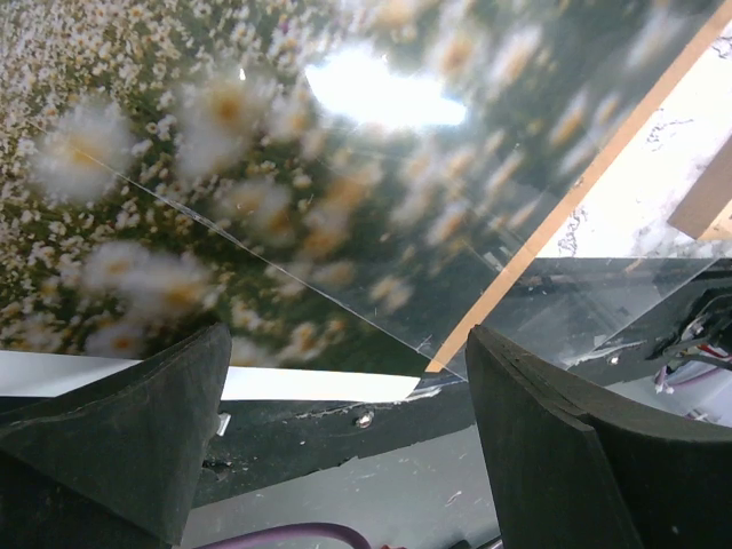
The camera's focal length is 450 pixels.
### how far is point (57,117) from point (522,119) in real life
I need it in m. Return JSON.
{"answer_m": 0.134}

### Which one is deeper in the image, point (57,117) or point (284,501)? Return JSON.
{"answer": "point (284,501)"}

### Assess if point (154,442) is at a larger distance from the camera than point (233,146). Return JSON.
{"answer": false}

